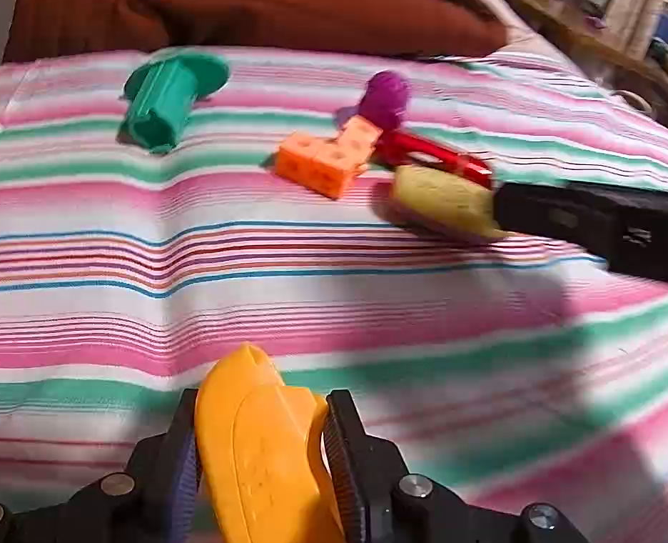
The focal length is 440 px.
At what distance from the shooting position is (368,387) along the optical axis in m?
0.166

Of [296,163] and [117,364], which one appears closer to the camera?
[117,364]

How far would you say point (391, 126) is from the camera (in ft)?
0.879

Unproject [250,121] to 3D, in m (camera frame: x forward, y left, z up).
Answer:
(0.264, 0.051, 0.095)

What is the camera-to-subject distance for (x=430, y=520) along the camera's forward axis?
0.067 metres

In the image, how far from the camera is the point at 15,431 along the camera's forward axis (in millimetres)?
119

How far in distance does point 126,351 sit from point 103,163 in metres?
0.122

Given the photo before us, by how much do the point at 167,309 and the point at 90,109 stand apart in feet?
0.559

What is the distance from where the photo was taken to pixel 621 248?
0.333 feet

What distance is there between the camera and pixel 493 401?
0.175 meters

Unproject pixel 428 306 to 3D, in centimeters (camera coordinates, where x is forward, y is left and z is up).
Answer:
(20.1, -4.4, -1.6)

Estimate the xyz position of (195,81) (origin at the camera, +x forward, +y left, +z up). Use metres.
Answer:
(0.250, 0.084, 0.122)

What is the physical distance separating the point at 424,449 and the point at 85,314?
14.4 cm

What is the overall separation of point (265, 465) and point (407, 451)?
0.257 feet

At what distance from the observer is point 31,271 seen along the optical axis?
162mm

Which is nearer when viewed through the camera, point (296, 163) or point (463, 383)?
point (463, 383)

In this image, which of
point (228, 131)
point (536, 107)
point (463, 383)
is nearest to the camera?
point (463, 383)

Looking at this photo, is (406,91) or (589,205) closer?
(589,205)

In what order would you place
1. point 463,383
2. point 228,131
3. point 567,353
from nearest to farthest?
point 463,383 → point 567,353 → point 228,131

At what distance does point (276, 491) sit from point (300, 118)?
0.796 feet

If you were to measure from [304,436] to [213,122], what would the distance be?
21.7 cm

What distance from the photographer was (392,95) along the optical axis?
0.260 meters

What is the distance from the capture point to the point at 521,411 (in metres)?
0.176
